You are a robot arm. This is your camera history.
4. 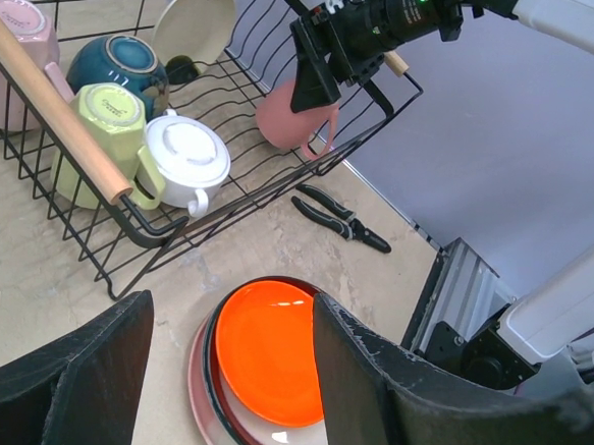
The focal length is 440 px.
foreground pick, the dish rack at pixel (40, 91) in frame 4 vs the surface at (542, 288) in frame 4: The dish rack at pixel (40, 91) in frame 4.
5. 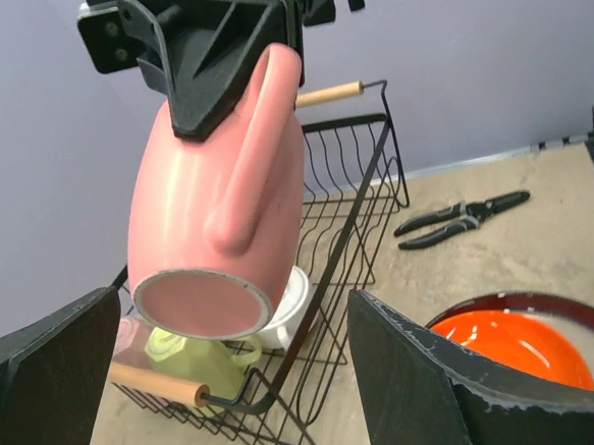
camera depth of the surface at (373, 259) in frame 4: 67.2cm.
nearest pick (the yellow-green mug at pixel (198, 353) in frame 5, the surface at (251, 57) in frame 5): The surface at (251, 57) in frame 5.
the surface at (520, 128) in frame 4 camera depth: 67.1cm.
